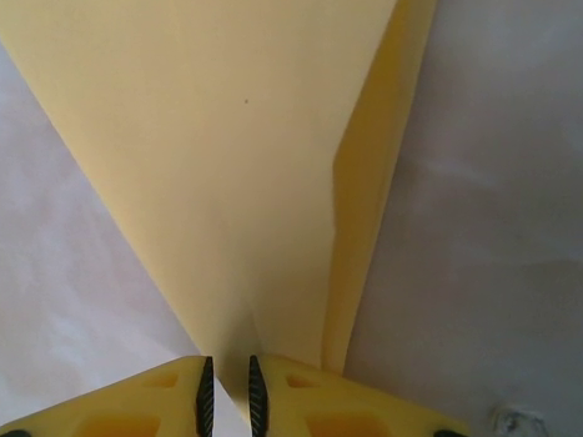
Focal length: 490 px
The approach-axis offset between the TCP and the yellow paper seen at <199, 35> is 1.5 cm.
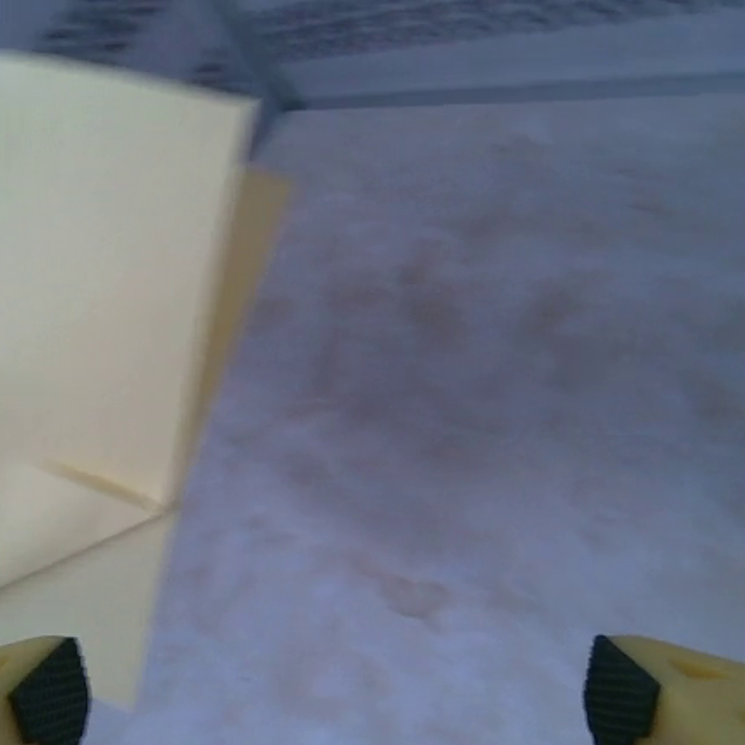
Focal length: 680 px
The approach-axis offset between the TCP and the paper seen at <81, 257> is 11.2 cm.
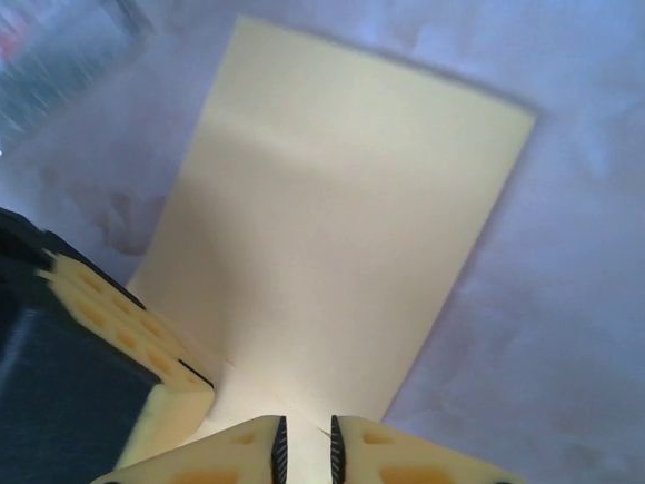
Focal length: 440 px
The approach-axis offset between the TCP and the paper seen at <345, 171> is 7.5 cm.
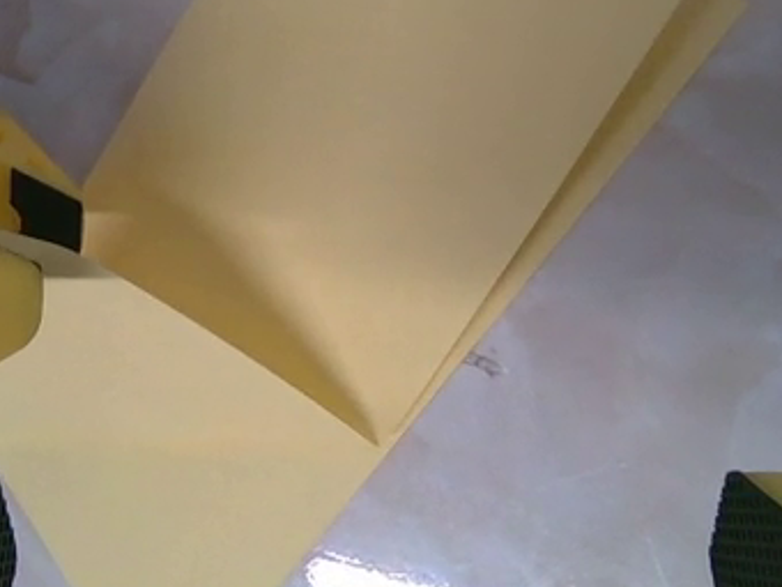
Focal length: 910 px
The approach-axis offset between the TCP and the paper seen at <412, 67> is 10.3 cm.
